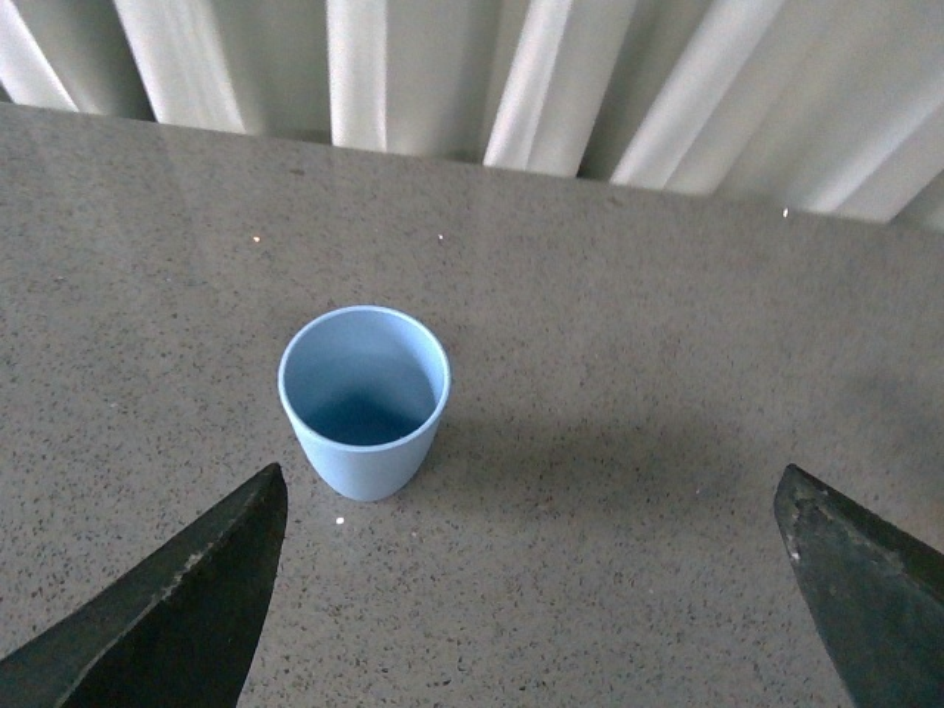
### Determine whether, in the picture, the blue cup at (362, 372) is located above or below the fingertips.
Above.

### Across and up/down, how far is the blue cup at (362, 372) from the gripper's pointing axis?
0.070 m to the left, 0.099 m down.

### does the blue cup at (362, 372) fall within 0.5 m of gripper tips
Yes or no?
Yes.

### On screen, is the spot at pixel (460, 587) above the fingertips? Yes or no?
No.

